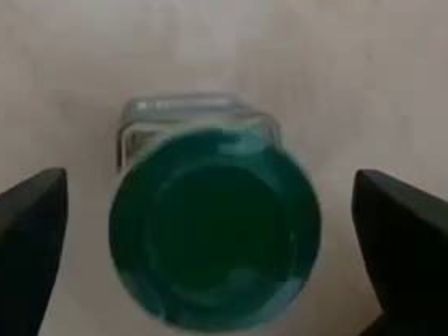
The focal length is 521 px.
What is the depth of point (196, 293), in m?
0.099
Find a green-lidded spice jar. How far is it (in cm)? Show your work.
Location: (217, 227)
Opposite edges: (109, 213), (318, 213)
Apparent size = 318 - 109 = 209 px
Physical size ≈ 4.1 cm
Depth = focal length · physical size / apparent size = 521 · 4.1 / 209 = 10.2 cm
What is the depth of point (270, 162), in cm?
10.1
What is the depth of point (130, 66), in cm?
21.0
